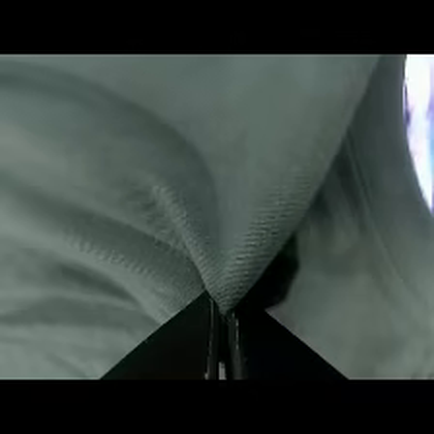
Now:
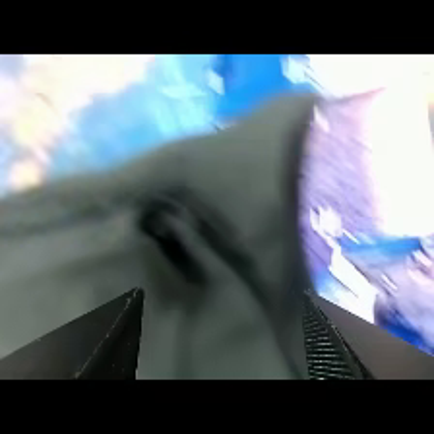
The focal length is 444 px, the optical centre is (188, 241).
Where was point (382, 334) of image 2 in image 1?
on the gripper
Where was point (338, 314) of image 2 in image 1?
on the gripper
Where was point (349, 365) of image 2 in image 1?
on the gripper
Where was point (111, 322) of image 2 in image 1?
on the gripper
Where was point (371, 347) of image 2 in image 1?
on the gripper
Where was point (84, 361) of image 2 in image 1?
on the gripper
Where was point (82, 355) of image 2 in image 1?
on the gripper
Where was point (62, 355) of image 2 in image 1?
on the gripper
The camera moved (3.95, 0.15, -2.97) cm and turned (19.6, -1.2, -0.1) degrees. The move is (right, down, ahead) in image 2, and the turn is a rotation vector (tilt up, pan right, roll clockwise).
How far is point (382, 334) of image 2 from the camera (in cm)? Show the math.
Match in image 1: it moves with the camera, so can't triangulate
Estimated depth ≈ 13.1 cm
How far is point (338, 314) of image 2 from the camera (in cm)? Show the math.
Match in image 1: it moves with the camera, so can't triangulate
Estimated depth ≈ 14.8 cm
